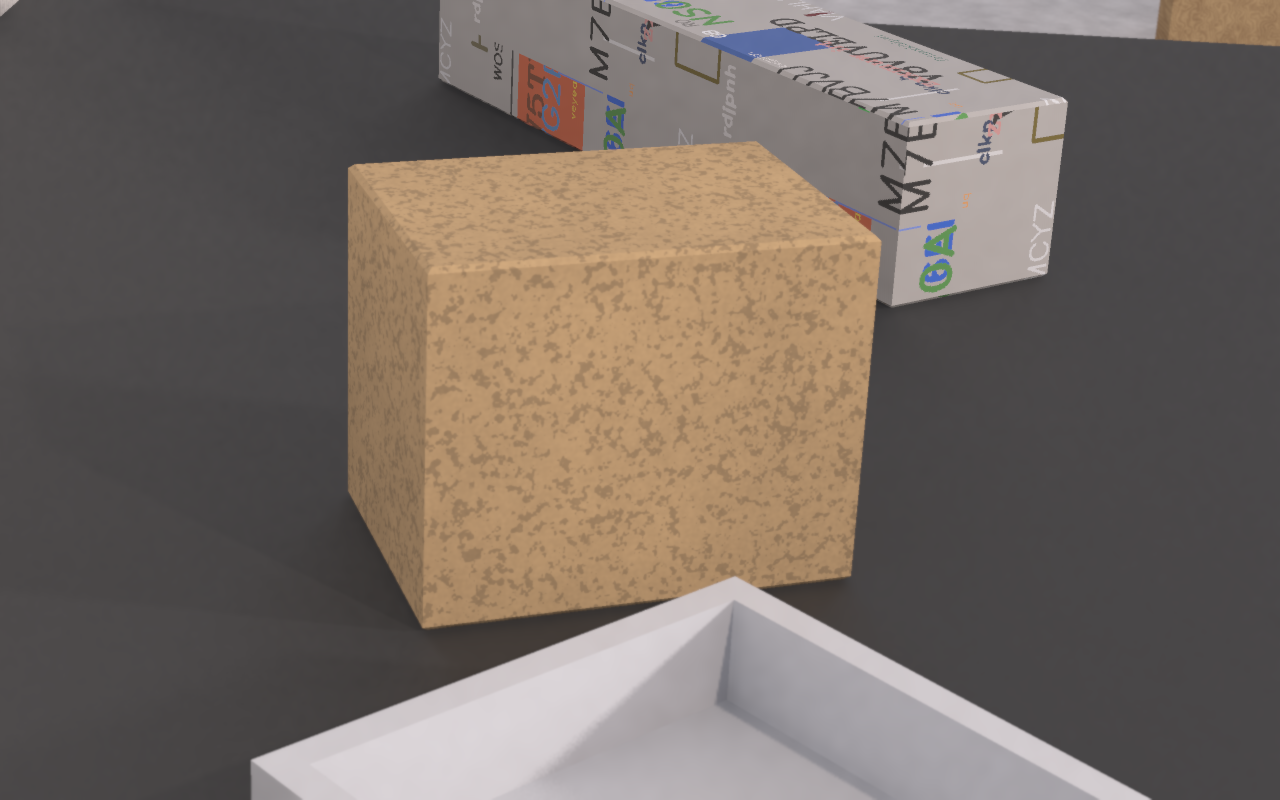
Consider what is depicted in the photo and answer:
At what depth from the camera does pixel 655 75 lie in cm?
53.1

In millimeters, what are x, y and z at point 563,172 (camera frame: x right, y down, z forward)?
(-12, -34, 367)

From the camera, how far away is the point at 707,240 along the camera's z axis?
0.342 m

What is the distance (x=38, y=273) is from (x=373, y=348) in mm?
137

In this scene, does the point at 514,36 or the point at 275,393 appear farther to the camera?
the point at 514,36

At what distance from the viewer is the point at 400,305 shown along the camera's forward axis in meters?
0.342

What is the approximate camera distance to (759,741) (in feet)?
1.045

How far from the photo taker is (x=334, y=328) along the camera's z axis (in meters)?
0.454

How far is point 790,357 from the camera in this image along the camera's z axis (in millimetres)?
350

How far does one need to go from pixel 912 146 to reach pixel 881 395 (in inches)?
2.21

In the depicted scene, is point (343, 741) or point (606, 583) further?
point (606, 583)

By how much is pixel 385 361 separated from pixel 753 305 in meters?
0.055

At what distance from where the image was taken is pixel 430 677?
33.6 cm

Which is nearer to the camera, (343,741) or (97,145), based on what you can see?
(343,741)

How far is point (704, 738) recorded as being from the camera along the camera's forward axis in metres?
0.319

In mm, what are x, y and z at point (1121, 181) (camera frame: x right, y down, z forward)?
(112, -51, 562)

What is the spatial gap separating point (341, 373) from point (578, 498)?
9.9cm

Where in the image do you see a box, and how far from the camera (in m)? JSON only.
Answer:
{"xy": [805, 99], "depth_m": 0.488}
